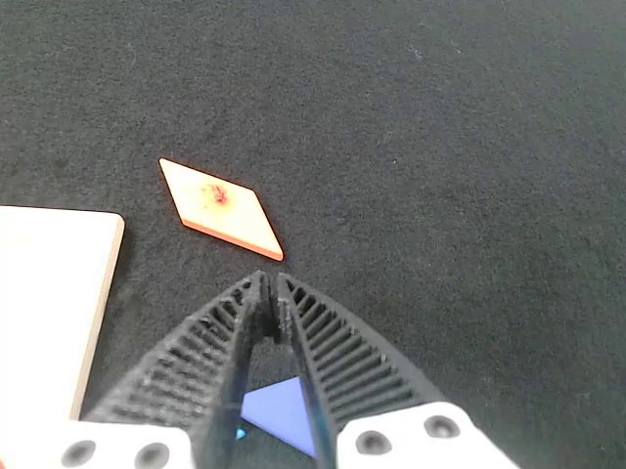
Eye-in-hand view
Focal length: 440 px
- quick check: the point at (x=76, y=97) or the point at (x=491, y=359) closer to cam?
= point at (x=491, y=359)
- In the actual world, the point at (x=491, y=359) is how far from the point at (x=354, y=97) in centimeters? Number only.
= 15.3
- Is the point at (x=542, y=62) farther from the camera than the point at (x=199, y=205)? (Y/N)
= Y.
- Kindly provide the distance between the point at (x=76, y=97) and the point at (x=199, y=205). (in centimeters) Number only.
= 10.0
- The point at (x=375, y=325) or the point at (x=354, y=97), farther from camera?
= point at (x=354, y=97)
